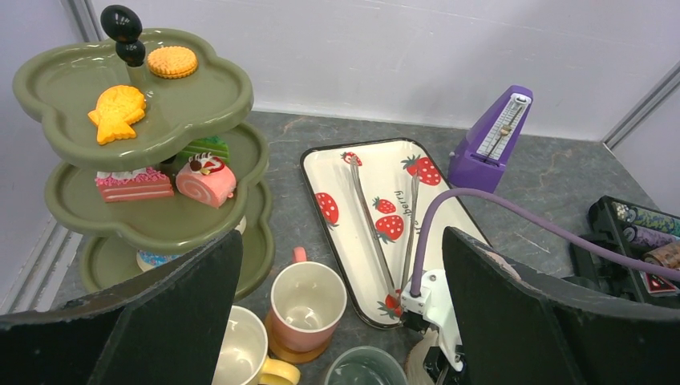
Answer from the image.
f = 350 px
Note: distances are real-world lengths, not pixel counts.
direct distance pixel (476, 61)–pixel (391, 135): 23.0 cm
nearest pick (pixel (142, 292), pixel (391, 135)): pixel (142, 292)
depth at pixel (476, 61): 71.7 cm
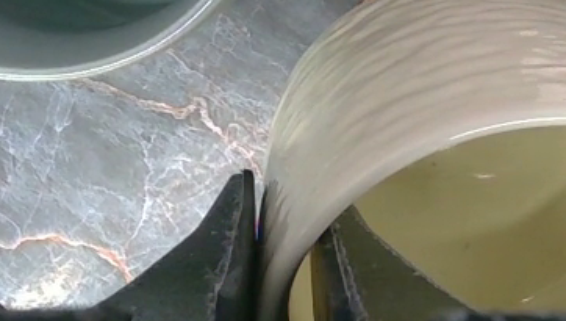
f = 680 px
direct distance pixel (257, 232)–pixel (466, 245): 8.4 cm
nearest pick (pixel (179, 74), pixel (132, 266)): pixel (179, 74)
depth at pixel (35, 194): 23.5 cm
